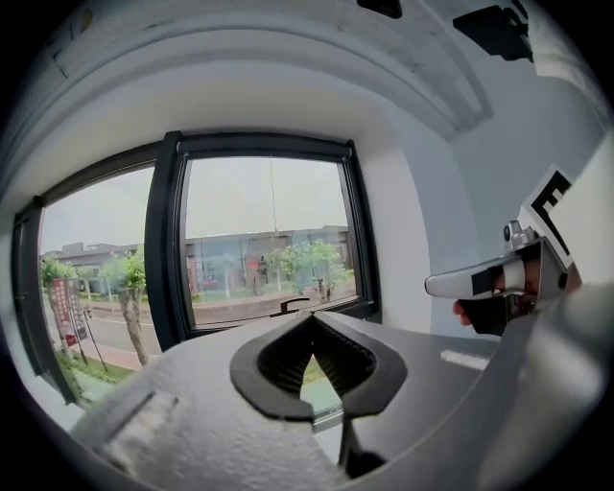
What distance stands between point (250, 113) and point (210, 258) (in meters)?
0.669

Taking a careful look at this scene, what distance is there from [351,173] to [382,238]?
0.383 metres

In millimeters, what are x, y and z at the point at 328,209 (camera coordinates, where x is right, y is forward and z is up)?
(108, 726, 163)

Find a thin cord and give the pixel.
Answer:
(272, 193)

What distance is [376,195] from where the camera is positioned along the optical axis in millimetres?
616

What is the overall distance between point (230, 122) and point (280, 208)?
0.493 meters

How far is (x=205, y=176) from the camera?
21.79 inches

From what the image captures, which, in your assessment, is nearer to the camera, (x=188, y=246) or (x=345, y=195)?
(x=188, y=246)

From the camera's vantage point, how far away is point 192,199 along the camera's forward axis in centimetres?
52.7

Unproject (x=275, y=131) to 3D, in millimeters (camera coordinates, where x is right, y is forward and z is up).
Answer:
(-163, 640, 569)

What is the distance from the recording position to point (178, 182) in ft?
1.511

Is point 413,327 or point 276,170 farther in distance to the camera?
point 276,170

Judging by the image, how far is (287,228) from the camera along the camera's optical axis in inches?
25.68

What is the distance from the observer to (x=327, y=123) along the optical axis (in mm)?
623

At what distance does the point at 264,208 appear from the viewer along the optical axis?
0.628 meters

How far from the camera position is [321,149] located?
2.249 ft

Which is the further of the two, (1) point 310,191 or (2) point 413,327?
(1) point 310,191

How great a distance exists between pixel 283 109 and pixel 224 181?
1.404 feet
